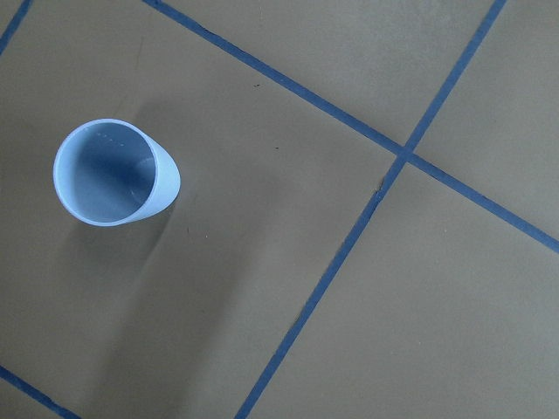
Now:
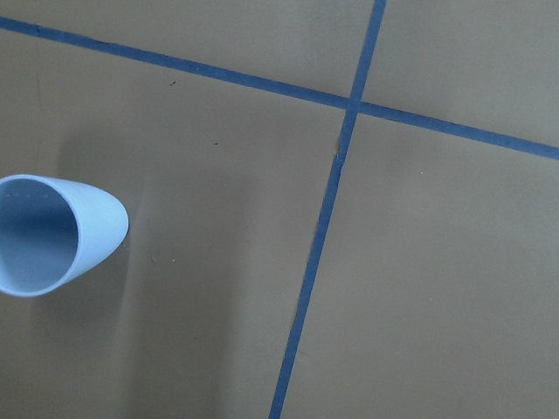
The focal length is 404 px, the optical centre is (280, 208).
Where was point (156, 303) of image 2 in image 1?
[178, 269]
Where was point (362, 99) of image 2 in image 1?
[414, 151]
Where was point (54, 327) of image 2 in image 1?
[80, 261]
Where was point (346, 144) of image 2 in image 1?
[388, 185]
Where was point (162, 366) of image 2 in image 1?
[164, 326]
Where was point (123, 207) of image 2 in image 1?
[179, 176]
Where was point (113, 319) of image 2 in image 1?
[135, 271]
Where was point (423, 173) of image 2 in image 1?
[446, 231]
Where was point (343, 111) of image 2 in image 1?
[394, 156]
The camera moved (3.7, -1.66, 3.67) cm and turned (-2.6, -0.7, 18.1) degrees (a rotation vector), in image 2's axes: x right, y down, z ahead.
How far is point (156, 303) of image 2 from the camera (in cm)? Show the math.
Match in image 1: (178, 269)
Lens distortion: small
Without the rotation = (178, 269) rotated by (2.6, 0.7, -18.1) degrees = (205, 278)
Disparity in x = 205 − 156 = 49 px
Pixels from centre = 205 − 280 = -75 px
Depth = (focal length × move right − pixels from centre × move ahead) / disparity = (404 × 3.7 − (-75) × 3.67) / 49 = (1494.8 − (-275.25)) / 49 = 1770.05 / 49 = 36.1 cm
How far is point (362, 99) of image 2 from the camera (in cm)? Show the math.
Match in image 1: (414, 151)
Lens distortion: small
Without the rotation = (414, 151) rotated by (2.6, 0.7, -18.1) degrees = (393, 92)
Disparity in x = 393 − 362 = 31 px
Pixels from centre = 393 − 280 = 113 px
Depth = (focal length × move right − pixels from centre × move ahead) / disparity = (404 × 3.7 − 113 × 3.67) / 31 = (1494.8 − 414.71) / 31 = 1080.09 / 31 = 34.8 cm
